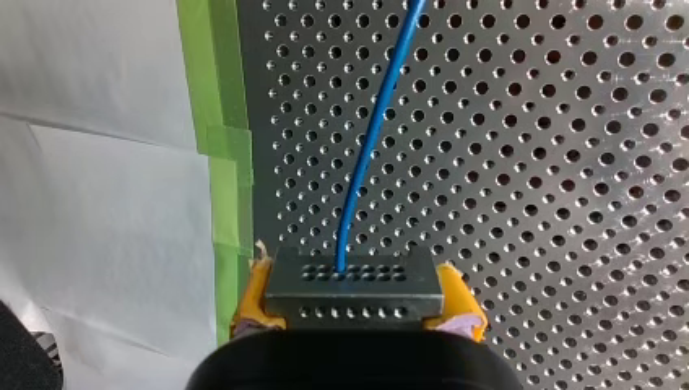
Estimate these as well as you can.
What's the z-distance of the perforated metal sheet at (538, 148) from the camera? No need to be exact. Its depth is about 32 cm.
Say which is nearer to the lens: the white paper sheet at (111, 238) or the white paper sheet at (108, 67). Pretty sure it's the white paper sheet at (108, 67).
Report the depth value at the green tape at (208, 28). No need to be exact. It's roughly 36 cm from the lens.
